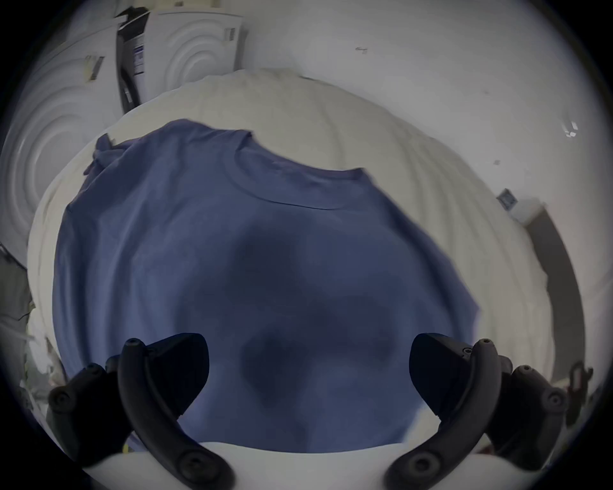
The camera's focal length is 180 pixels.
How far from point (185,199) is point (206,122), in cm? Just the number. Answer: 15.7
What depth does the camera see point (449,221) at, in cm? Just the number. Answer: 23.6
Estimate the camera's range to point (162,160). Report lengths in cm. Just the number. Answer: 14.5
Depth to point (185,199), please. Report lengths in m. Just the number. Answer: 0.134
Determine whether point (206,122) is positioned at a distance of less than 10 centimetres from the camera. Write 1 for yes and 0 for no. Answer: 0
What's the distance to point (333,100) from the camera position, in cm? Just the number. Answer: 38.6
